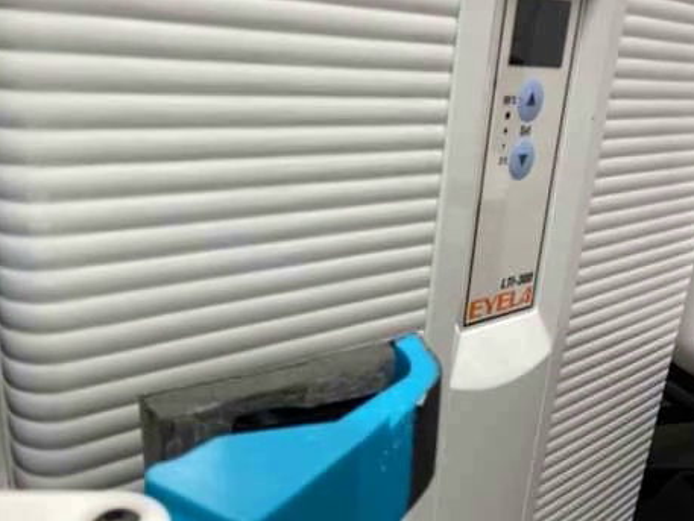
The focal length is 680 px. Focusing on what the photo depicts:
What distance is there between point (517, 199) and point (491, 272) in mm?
28

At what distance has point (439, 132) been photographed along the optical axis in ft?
0.70

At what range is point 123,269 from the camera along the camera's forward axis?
0.523 ft

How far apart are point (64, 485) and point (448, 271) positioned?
0.14 metres

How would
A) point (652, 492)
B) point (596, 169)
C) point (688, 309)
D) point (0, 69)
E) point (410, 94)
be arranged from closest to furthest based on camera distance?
1. point (0, 69)
2. point (410, 94)
3. point (596, 169)
4. point (688, 309)
5. point (652, 492)

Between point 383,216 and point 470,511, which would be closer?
point 383,216

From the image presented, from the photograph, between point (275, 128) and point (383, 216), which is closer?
point (275, 128)

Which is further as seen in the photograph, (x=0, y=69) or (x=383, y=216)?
(x=383, y=216)

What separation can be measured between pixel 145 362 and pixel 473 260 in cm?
12.3

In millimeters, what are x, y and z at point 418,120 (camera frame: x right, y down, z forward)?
(21, -41, 204)

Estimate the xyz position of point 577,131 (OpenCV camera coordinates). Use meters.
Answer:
(0.086, -0.048, 0.261)

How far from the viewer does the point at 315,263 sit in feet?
0.64

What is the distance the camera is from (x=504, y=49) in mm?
223

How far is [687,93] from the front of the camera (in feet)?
1.01

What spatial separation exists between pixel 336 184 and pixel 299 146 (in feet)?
0.06

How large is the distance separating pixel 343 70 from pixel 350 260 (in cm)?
5.4

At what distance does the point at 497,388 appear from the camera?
0.892 ft

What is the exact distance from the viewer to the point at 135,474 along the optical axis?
17.7cm

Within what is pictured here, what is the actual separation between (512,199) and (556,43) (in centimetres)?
5.5

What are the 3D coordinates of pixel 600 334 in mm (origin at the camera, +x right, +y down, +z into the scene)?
(117, 35, 322)

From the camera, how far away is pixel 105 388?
16.5 cm

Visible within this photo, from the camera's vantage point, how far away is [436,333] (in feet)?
0.78

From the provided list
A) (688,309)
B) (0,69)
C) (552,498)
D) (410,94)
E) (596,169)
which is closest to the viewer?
(0,69)
